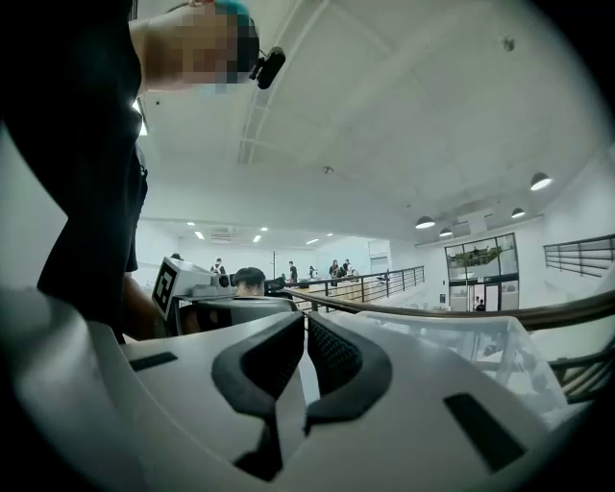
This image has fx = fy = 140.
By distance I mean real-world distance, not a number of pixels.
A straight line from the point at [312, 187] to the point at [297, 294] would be 8.4 feet long.
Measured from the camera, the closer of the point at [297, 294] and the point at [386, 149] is the point at [297, 294].
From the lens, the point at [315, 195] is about 11.0 feet away.
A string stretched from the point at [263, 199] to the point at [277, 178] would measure 1.8 feet.
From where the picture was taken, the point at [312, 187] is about 10.8 feet away.
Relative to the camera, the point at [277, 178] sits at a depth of 9.6 feet.
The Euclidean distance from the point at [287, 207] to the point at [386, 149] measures 8.1 feet.
